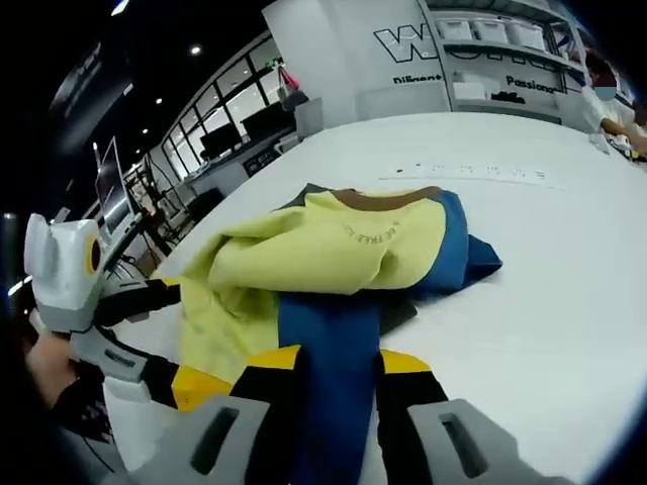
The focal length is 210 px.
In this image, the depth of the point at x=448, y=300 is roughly 13 cm.
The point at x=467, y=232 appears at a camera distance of 13 cm.
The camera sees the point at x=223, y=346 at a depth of 14 cm.
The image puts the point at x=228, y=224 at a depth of 36 cm.
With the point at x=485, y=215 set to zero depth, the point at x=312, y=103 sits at 150 cm.
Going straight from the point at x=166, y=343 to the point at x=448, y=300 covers 30 cm.
